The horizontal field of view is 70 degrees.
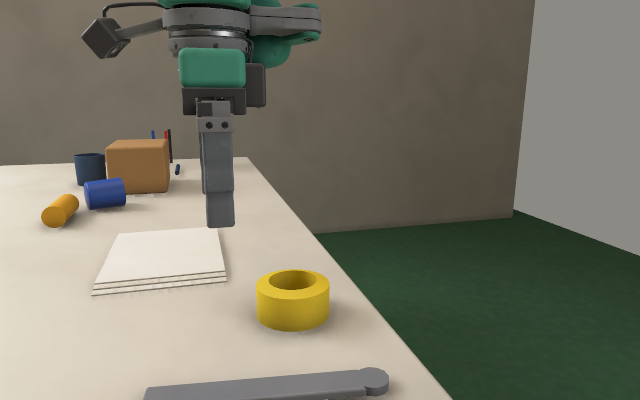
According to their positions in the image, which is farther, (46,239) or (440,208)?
(440,208)

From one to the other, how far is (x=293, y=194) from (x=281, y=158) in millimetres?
286

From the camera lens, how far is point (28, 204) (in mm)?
1225

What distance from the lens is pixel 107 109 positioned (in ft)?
9.644

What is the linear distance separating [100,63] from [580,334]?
3.052 metres

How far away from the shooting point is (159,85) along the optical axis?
9.807 ft

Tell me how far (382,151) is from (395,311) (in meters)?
1.539

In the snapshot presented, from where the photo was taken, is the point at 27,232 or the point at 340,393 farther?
the point at 27,232

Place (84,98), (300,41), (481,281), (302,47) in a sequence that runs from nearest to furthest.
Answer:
(300,41), (481,281), (84,98), (302,47)

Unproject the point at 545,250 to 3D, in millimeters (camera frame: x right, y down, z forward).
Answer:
(1559, 349, 3168)

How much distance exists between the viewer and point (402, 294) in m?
2.484

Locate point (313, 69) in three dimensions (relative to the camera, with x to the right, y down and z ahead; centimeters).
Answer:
(-4.6, -92.1, 323.3)

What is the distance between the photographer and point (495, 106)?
369.0 centimetres

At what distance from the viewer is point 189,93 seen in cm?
33.2

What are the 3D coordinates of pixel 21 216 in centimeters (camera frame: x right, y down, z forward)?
(-72.3, 4.0, 111.1)

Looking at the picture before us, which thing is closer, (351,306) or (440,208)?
(351,306)

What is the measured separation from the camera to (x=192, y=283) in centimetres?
72.4

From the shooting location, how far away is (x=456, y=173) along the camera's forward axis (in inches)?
147.05

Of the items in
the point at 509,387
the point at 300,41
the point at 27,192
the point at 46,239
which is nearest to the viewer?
the point at 300,41

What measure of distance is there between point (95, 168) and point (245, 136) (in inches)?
71.44

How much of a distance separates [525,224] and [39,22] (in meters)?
3.743

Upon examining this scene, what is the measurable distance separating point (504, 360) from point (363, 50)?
7.489 ft

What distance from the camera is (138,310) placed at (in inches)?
25.28
